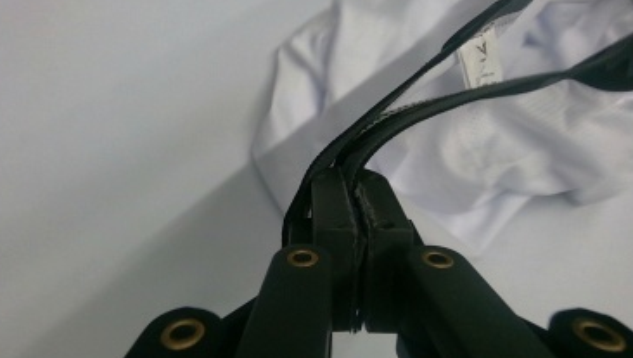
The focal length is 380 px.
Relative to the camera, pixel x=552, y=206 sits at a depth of 224 mm.
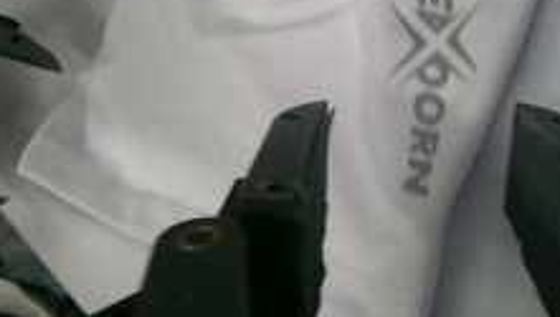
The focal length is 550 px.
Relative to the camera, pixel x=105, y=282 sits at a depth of 211 mm.
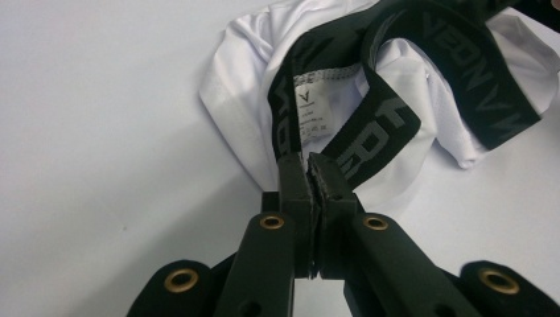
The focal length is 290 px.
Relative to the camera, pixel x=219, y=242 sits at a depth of 134 mm.
